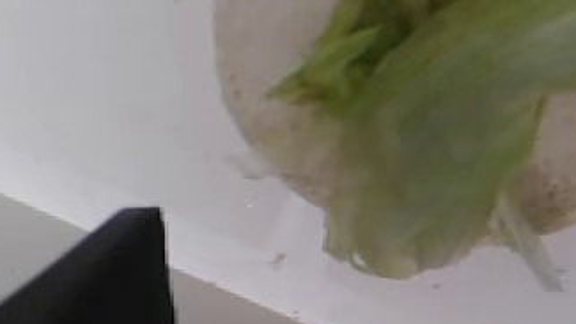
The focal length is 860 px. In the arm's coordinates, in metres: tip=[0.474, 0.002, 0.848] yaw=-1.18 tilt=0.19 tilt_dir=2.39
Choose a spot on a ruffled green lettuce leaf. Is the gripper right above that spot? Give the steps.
Ruffled green lettuce leaf: pixel (543, 20)
Spot straight below the gripper: (435, 153)
Offset right in the image: about 0.016 m
Offset up in the image: about 0.026 m
Image right, in the arm's axes = (cos(yaw), sin(yaw)) = (cos(-1.18), sin(-1.18)) = (0.381, -0.925)
Image up, in the arm's axes = (-sin(yaw), cos(yaw)) = (0.925, 0.381)
Move = offset right * image right + offset up * image up = 0.016 * (0.381, -0.925) + 0.026 * (0.925, 0.381) = (0.030, -0.005) m
Target = tip + move = (0.474, 0.002) + (0.030, -0.005) = (0.504, -0.003) m
Length of the move = sqrt(0.030^2 + (-0.005)^2) = 0.030 m
Lined up (within 0.02 m)? 0.030 >= 0.02, so no
